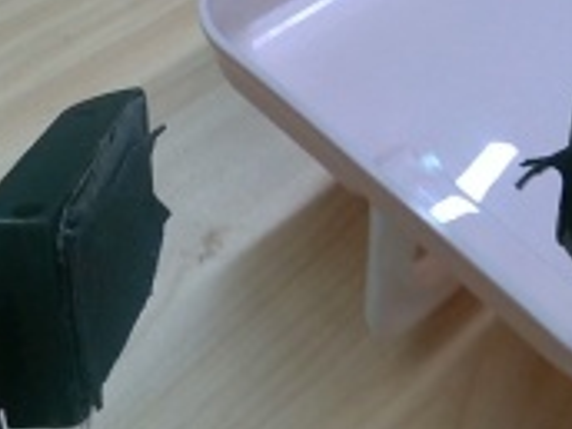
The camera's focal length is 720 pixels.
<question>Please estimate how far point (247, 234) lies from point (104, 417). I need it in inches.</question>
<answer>approx. 3.2 inches</answer>
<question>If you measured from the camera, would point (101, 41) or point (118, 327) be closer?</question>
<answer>point (118, 327)</answer>
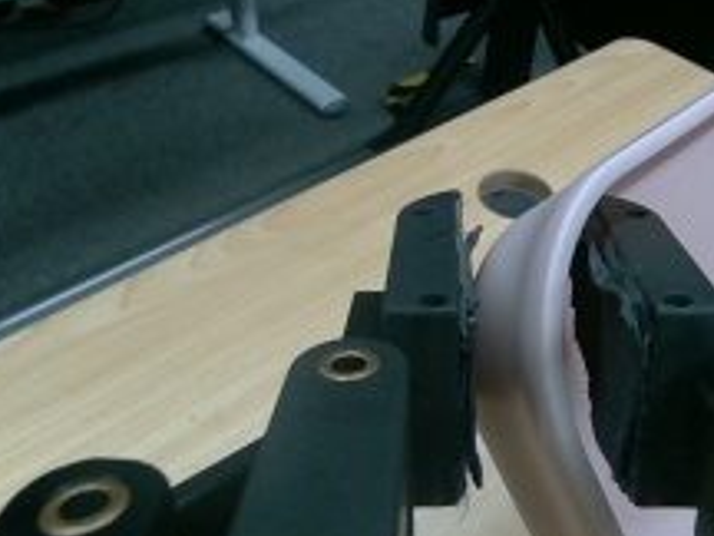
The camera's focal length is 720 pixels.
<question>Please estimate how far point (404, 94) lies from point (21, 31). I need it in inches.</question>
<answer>approx. 36.9 inches</answer>
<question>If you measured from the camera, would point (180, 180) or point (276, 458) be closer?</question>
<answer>point (276, 458)</answer>
